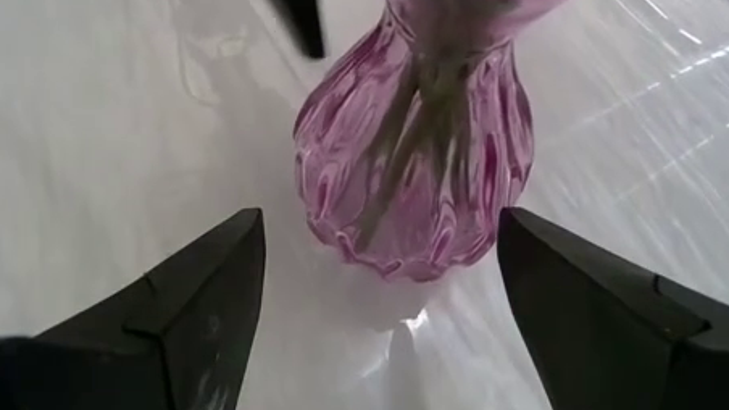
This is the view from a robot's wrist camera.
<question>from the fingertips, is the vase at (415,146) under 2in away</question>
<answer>Yes</answer>
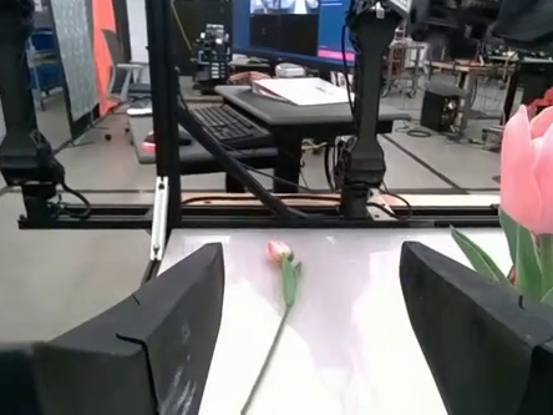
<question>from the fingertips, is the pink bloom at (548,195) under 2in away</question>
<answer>No</answer>
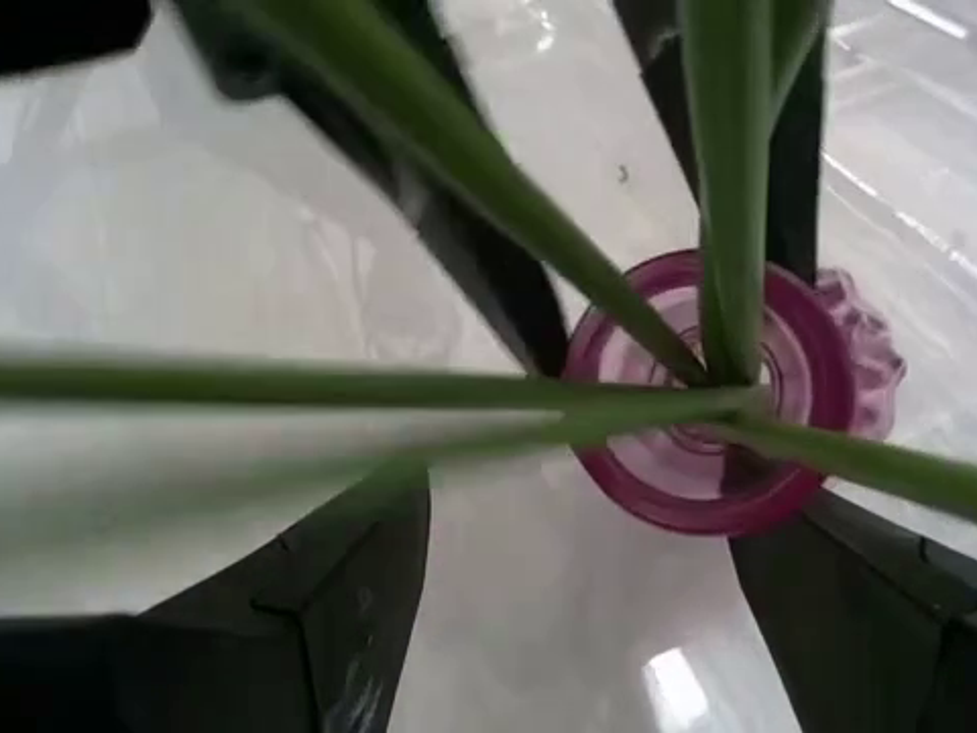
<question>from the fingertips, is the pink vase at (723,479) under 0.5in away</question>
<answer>No</answer>
